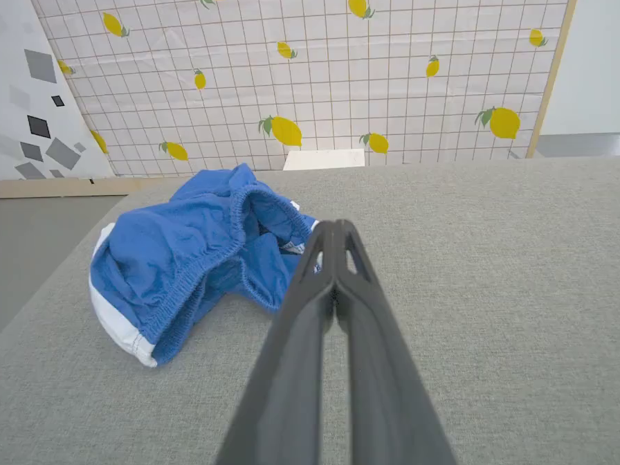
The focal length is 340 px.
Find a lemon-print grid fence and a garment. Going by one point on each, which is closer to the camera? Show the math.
Lemon-print grid fence: at (250, 54), depth ≈ 84.2 cm
Garment: at (195, 248), depth ≈ 24.6 cm
Compare the depths: 24.6 < 84.2
Closer to the camera: garment
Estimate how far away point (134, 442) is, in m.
0.209
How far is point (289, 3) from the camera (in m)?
0.772
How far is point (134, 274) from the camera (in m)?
0.245
